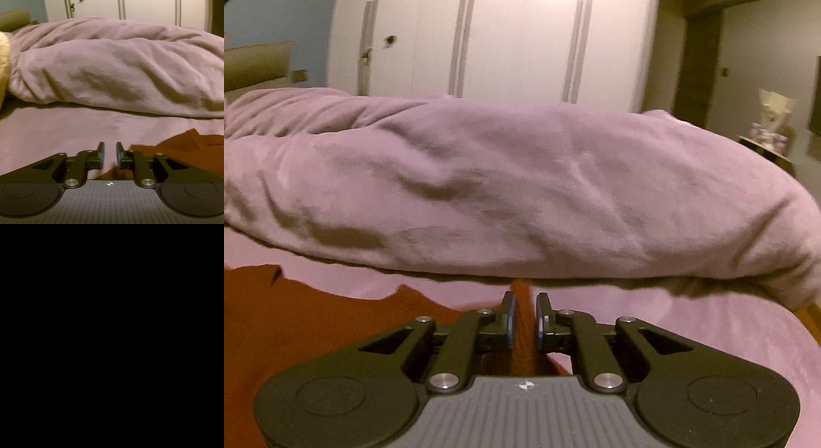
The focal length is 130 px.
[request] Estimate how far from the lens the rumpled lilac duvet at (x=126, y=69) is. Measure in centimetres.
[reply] roughly 23.6 cm
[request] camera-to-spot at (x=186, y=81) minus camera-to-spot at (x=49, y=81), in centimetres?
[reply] roughly -5.5 cm
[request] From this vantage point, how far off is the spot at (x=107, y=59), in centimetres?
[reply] roughly 24.2 cm
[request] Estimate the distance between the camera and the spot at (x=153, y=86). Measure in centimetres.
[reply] roughly 23.3 cm
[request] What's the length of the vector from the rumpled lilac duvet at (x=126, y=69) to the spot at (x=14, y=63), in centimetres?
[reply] roughly 32.1 cm
